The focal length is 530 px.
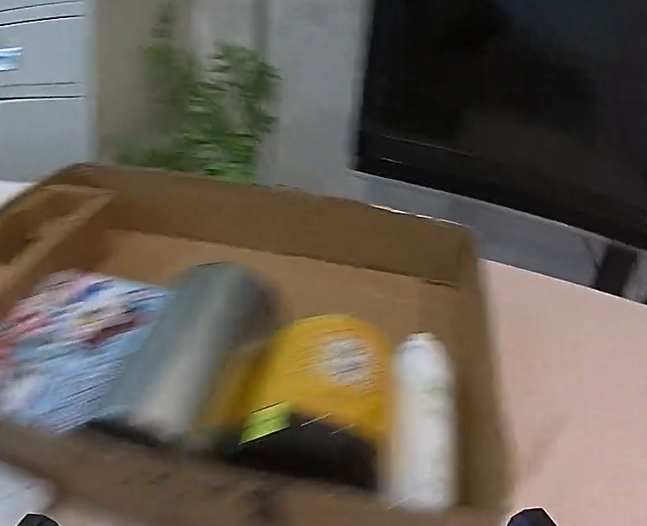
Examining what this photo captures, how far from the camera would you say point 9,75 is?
0.859 meters

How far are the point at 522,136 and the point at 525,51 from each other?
0.140 metres

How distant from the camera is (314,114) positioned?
3.803 feet

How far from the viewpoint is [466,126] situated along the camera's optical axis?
2.706ft

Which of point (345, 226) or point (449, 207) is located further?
point (449, 207)

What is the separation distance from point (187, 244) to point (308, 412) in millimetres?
341

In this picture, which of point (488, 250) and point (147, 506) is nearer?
point (147, 506)

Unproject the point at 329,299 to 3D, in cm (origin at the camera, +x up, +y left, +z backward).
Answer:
(-3.4, -0.5, -50.4)

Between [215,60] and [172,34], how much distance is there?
0.382ft

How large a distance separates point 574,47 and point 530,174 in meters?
0.226

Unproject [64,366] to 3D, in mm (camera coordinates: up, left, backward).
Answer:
(-71, 189, -353)

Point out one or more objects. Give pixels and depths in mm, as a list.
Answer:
- yellow jar (329, 379): 306 mm
- colourful packet (72, 349): 368 mm
- silver can (197, 358): 318 mm
- white spray bottle (424, 422): 311 mm
- pink tablecloth (626, 496): 345 mm

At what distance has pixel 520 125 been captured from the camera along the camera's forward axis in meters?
0.797

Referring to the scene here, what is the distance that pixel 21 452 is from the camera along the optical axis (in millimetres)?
262

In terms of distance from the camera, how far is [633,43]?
0.683m

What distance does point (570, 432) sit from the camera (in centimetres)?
40.3

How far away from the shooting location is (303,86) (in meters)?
1.140
